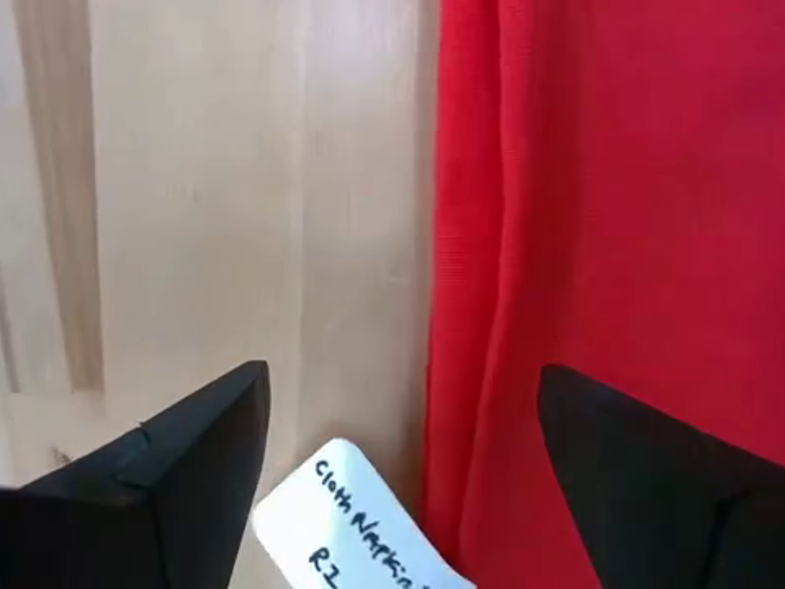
In a straight line, how far is the small white tag from the fingertips? [cm] Use a full sentence.
The small white tag is located 4.5 centimeters from the end effector's fingertips.
